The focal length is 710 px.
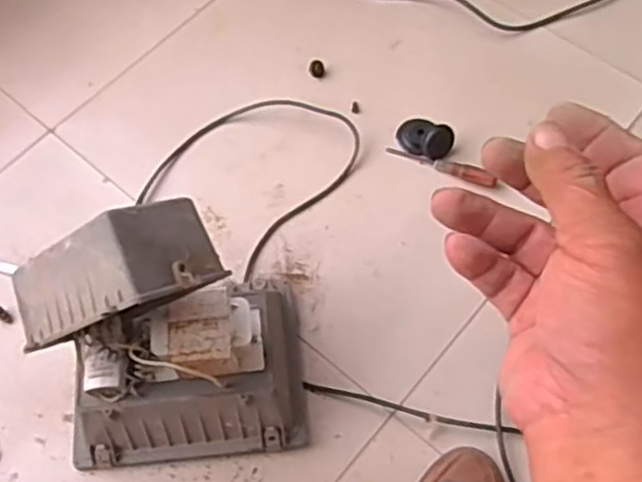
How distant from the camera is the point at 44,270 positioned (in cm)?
61.9

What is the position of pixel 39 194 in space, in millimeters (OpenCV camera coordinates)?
(-367, -60, 901)

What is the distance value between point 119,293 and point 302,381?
12.06 inches

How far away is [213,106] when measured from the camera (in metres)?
0.960

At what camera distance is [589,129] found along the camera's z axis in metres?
0.307

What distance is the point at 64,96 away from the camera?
0.956 m

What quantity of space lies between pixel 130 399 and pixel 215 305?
13.6cm

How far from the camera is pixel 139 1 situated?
103.0 cm

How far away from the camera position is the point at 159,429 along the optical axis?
73.6 cm

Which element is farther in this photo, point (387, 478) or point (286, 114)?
point (286, 114)

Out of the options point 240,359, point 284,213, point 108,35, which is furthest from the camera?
point 108,35

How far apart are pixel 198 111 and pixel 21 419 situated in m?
0.451

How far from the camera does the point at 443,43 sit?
1.013 meters

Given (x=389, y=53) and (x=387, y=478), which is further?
(x=389, y=53)

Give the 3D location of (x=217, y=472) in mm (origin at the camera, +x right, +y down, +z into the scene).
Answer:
(-112, 250, 757)

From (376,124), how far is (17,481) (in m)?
0.613

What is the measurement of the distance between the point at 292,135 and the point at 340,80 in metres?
0.111

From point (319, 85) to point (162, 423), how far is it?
0.502 m

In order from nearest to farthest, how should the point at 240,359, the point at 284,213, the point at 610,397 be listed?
the point at 610,397, the point at 240,359, the point at 284,213

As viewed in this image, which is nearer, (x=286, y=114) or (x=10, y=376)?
(x=10, y=376)

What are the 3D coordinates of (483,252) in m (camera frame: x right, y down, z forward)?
(0.068, 0.005, 0.304)

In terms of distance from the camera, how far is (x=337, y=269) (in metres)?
0.862

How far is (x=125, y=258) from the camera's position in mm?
547
